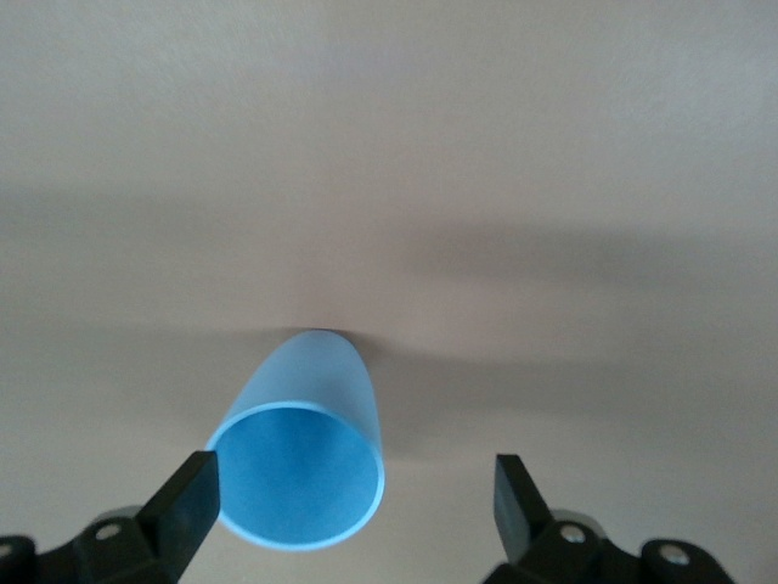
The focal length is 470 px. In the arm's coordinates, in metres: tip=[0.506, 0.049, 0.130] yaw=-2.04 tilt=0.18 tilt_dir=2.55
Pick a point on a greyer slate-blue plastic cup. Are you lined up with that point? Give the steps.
Greyer slate-blue plastic cup: pixel (296, 443)
Going straight down, the gripper lands at: (376, 326)
Gap right in the image: about -0.046 m
Gap up in the image: about -0.056 m
Image right, in the arm's axes = (cos(yaw), sin(yaw)) = (cos(-2.04), sin(-2.04)) = (-0.452, -0.892)
Image up, in the arm's axes = (-sin(yaw), cos(yaw)) = (0.892, -0.452)
Move = gap right * image right + gap up * image up = -0.046 * (-0.452, -0.892) + (-0.056) * (0.892, -0.452) = (-0.029, 0.066) m
Target = tip + move = (0.506, 0.049) + (-0.029, 0.066) = (0.477, 0.115) m
Length of the move = sqrt((-0.029)^2 + 0.066^2) = 0.072 m
Lined up (within 0.02 m)? 0.072 >= 0.02, so no
